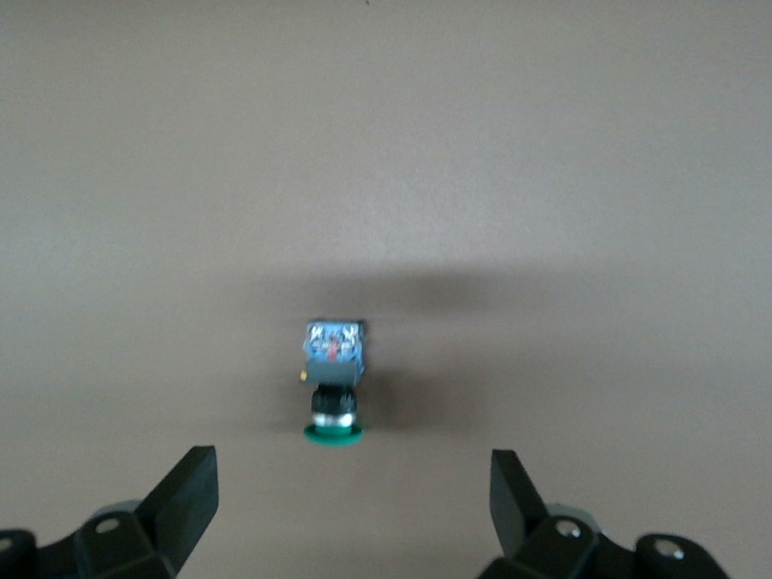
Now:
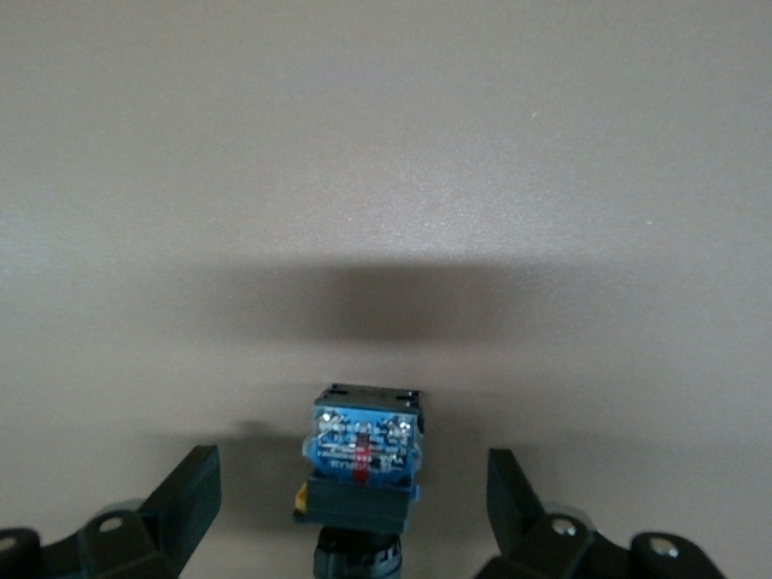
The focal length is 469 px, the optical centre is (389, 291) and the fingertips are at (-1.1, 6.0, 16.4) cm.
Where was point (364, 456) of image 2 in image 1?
[333, 347]
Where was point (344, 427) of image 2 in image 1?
[323, 334]
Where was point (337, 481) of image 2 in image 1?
[321, 361]
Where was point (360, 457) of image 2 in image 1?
[331, 348]
